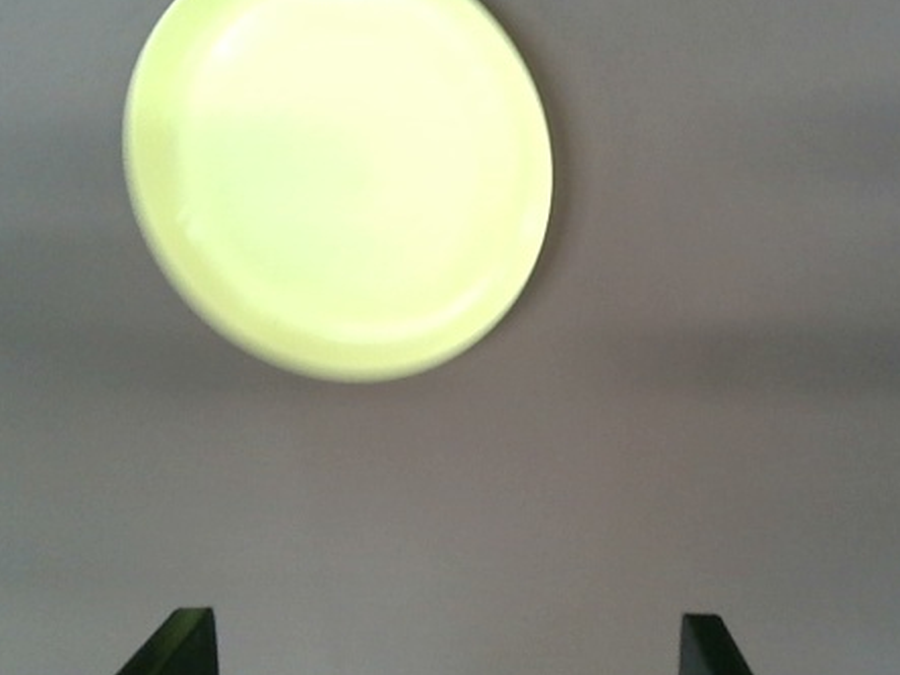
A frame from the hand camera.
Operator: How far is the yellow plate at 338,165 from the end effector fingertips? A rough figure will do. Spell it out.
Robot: twenty-four centimetres
